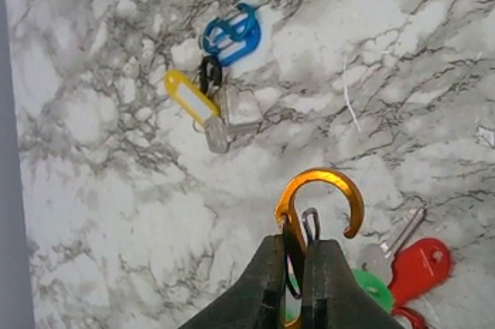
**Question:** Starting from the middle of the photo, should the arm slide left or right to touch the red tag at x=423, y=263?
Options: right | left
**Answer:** right

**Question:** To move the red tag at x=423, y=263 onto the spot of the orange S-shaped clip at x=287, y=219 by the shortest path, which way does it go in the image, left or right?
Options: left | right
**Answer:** left

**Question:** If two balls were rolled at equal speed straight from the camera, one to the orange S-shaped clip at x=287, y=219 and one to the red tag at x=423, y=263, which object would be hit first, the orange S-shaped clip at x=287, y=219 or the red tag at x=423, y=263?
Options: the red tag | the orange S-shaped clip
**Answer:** the orange S-shaped clip

